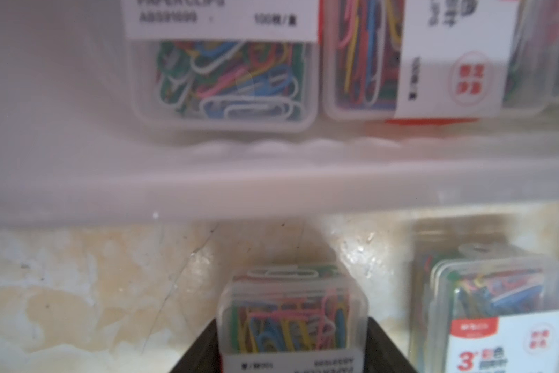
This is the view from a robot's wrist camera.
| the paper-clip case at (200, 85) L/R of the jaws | Left. |
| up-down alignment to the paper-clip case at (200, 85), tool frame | Up 85mm. |
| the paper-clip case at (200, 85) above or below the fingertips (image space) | Above. |
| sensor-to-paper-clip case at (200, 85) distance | 65mm. |
